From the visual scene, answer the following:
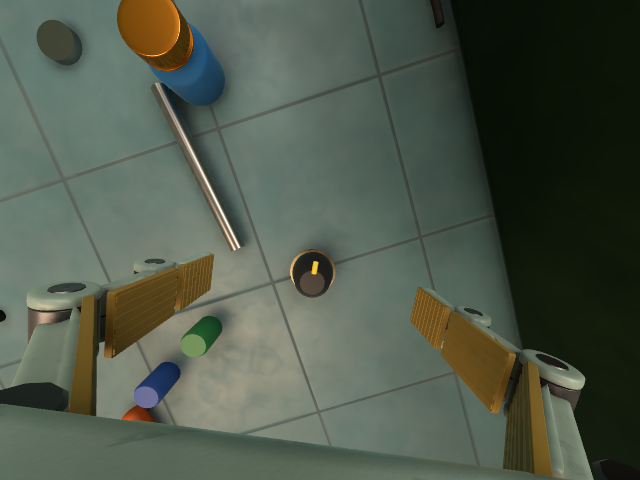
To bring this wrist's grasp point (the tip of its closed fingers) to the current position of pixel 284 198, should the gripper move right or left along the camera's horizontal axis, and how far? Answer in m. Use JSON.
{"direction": "left", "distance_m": 0.035}

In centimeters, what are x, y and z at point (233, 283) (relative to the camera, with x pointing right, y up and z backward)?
(-10.2, -5.1, -26.5)

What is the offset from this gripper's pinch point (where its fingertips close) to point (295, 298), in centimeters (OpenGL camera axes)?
(-2.5, -2.8, -7.2)

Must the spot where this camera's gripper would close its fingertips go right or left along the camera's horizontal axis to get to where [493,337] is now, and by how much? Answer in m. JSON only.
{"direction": "right", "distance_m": 0.099}

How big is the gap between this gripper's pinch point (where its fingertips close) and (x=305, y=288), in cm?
2.6

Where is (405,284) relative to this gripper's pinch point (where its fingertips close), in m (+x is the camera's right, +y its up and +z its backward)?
(0.106, -0.011, -0.072)

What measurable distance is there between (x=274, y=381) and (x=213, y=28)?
15.72 inches

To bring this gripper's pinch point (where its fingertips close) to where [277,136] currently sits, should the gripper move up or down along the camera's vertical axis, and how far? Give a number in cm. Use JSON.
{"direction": "up", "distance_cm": 15.4}

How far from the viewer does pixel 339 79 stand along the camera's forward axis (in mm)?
237

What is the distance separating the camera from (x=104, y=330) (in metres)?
0.109

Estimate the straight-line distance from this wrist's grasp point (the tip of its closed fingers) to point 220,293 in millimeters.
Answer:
135

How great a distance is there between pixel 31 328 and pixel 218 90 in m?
0.232

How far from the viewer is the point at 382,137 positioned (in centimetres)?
24.5

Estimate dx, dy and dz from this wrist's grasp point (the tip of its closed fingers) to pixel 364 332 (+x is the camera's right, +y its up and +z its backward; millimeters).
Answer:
(59, -71, -79)

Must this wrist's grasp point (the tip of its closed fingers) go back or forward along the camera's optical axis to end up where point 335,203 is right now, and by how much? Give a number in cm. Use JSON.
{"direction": "forward", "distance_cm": 5.8}

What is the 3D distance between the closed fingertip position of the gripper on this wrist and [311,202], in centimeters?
10.2

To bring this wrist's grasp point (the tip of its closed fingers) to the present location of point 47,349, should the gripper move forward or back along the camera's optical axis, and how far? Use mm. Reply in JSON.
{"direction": "back", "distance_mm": 122}

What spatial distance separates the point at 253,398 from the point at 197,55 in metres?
0.368

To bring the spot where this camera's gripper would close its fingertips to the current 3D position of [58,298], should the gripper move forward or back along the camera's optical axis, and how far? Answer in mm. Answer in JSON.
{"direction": "back", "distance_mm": 109}

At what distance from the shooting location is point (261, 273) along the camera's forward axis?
26.3cm
